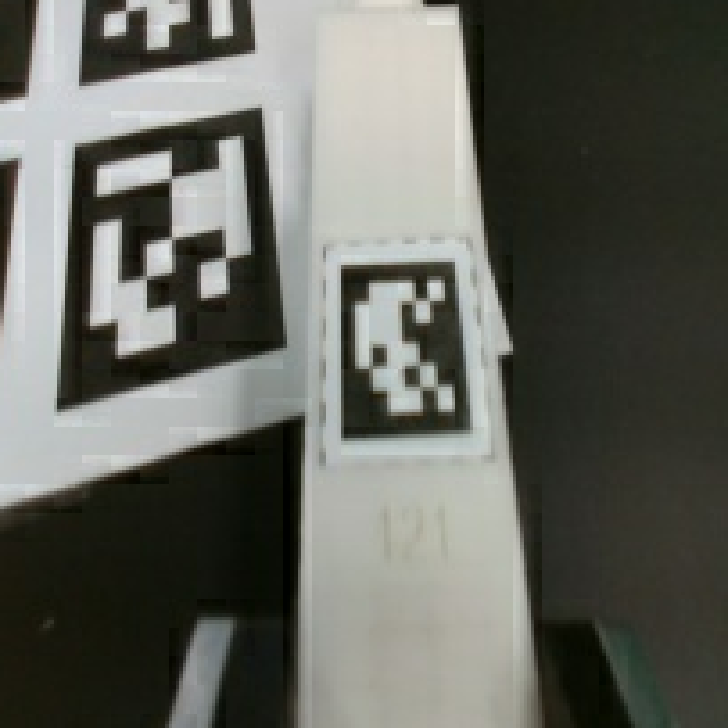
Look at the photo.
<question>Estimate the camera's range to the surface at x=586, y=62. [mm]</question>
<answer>164mm.</answer>
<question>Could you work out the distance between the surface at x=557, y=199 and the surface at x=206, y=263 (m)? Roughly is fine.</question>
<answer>0.09m.</answer>
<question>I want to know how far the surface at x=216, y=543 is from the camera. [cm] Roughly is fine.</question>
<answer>11cm.</answer>
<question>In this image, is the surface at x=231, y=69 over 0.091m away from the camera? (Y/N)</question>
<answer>Y.</answer>
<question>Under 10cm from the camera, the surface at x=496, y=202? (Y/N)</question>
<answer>N.</answer>
